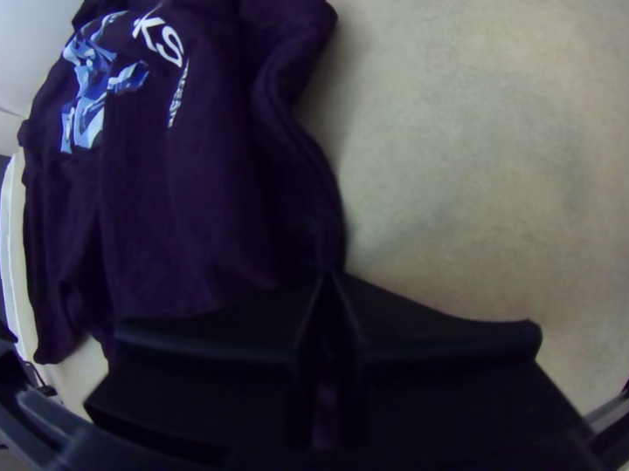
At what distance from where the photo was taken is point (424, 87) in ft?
0.340

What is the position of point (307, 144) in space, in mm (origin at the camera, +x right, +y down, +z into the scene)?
(-3, -34, 109)

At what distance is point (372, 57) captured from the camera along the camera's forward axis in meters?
0.112

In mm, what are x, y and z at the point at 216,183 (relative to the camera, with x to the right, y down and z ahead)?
(-37, -19, 108)

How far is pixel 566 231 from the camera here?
0.083 metres

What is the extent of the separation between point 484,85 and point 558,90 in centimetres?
3.4

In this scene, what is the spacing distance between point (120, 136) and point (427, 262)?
7.32 inches

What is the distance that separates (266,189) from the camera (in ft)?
0.377

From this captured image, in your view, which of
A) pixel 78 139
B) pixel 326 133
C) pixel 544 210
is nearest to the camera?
pixel 544 210

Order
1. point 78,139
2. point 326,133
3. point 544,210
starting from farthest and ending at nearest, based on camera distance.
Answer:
point 78,139
point 326,133
point 544,210

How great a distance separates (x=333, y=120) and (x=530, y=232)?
0.091 meters

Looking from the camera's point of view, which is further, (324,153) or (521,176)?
(324,153)

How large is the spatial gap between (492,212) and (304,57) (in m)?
0.095

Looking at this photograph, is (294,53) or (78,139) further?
(78,139)

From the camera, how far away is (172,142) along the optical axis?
118 mm

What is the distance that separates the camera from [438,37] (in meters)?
0.099

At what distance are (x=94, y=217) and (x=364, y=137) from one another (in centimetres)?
18.3

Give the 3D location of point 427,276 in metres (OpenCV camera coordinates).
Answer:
(0.042, 0.016, 0.105)

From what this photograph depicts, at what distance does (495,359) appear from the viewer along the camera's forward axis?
0.039 metres

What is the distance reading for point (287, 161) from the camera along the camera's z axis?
0.110 metres

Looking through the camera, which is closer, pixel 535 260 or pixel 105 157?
pixel 535 260

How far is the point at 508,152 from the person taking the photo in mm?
92
